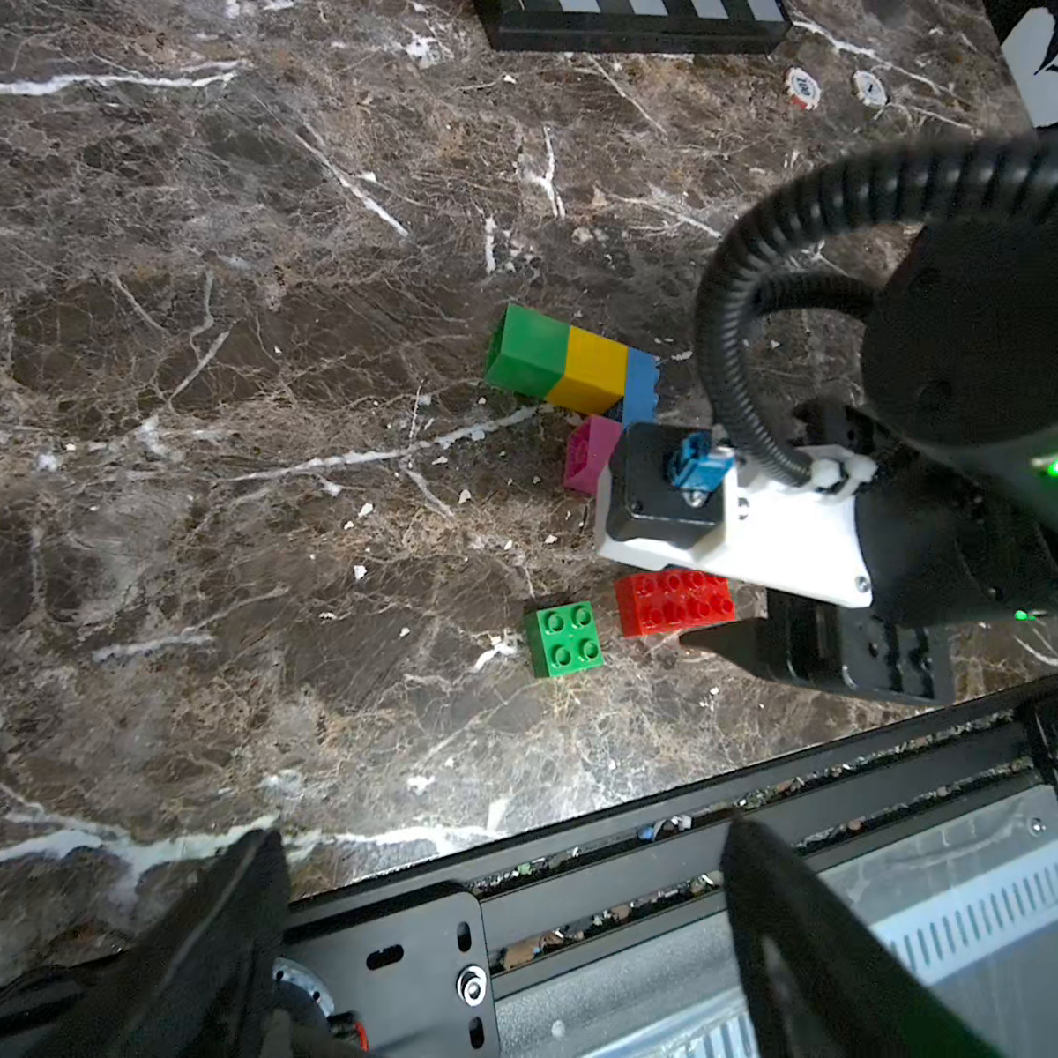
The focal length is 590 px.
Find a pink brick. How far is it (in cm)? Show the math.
Pixel: (591, 446)
Opposite edges: (571, 488), (604, 417)
Apparent span = √((604 − 571)² + (488 − 417)²) = 78 px
True span ≈ 4.2 cm
Depth = focal length × true span ÷ apparent span = 590 × 4.2 ÷ 78 = 31.8 cm
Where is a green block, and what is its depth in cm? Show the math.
Pixel: (561, 629)
Opposite edges: (529, 646), (597, 633)
Apparent span = √((597 − 529)² + (646 − 633)²) = 69 px
True span ≈ 3.7 cm
Depth = focal length × true span ÷ apparent span = 590 × 3.7 ÷ 69 = 31.6 cm
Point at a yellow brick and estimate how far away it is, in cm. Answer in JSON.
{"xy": [596, 358], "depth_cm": 34.3}
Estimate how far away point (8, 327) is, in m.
0.28
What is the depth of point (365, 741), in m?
0.28
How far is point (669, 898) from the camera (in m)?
0.31
